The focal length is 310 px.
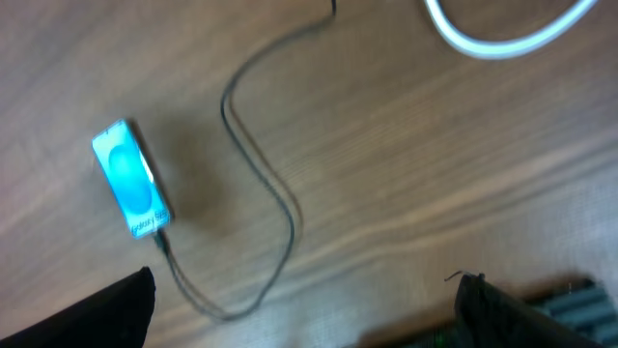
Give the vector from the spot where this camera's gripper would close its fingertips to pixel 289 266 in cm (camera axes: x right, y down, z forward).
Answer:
(-1.9, 7.4, 27.1)

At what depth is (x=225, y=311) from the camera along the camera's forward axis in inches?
15.58

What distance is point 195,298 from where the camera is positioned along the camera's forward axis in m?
0.41

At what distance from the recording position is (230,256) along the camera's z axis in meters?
0.39

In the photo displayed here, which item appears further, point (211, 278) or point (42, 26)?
point (42, 26)

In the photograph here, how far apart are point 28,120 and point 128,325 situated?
53.1 cm

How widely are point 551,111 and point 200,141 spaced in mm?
366

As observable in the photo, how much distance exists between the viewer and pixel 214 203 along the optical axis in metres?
0.38

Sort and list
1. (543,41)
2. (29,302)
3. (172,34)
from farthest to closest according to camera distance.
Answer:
1. (29,302)
2. (172,34)
3. (543,41)

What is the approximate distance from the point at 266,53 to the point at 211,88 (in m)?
0.08

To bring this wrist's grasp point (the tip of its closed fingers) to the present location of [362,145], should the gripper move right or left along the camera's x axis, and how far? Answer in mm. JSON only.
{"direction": "right", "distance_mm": 60}

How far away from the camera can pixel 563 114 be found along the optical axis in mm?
280

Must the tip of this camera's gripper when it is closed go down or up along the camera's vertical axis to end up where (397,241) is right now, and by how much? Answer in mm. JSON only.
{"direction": "down", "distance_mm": 37}

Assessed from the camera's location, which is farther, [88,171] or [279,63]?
[88,171]

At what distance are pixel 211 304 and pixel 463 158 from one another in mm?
344

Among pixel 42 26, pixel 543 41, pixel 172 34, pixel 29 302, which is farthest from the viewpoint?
pixel 29 302

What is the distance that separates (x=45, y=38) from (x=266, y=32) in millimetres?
331

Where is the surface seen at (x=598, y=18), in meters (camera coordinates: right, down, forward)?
(0.251, -0.132, 0.267)

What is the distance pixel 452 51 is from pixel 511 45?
0.05 meters

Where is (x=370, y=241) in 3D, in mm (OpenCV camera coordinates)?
(70, 73, 338)

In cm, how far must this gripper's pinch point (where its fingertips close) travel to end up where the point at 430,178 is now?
25.6

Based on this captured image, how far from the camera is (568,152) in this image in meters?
0.28

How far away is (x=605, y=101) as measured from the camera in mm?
271

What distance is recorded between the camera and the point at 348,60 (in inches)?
12.83

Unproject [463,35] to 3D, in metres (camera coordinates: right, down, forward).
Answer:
(0.149, -0.129, 0.292)

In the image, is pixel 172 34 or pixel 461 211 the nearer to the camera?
pixel 461 211

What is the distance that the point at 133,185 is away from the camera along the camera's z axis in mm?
404
